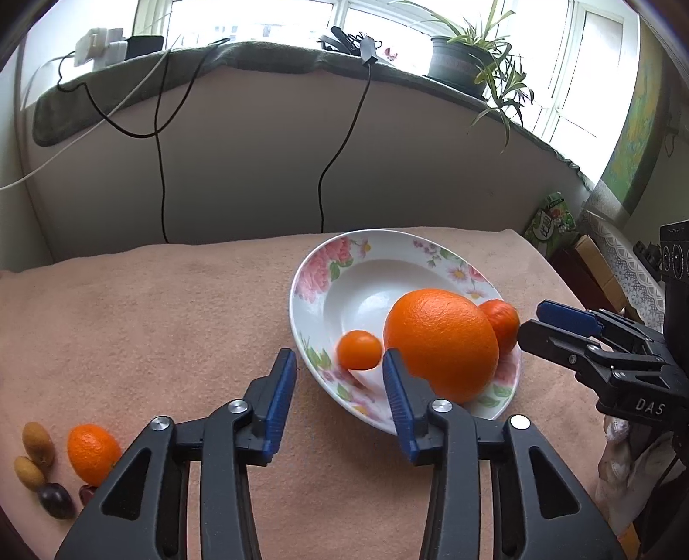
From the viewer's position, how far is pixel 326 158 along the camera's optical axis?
1.162ft

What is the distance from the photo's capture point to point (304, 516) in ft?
0.325

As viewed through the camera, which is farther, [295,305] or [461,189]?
[461,189]

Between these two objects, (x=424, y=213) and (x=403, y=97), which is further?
(x=424, y=213)

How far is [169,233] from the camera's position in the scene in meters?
0.333

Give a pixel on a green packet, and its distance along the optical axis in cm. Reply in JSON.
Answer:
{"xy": [550, 223], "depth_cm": 61.6}

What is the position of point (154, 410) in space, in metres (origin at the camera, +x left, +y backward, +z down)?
(0.114, -0.117, 0.078)

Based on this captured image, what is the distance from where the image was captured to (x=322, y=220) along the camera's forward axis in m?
0.424

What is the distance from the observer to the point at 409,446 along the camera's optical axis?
6.5cm

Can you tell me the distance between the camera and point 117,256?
190mm

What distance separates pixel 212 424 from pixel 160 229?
36.4cm

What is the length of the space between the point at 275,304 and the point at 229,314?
0.036 m

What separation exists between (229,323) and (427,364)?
133 mm

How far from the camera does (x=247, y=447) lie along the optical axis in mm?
62

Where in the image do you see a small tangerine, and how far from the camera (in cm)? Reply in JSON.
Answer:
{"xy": [359, 349], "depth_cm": 14.3}

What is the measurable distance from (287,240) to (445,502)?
24.7 centimetres

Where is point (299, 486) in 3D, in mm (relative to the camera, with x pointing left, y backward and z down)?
(24, -111, 110)

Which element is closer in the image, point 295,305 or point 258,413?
point 258,413

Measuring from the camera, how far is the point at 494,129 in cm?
41.1
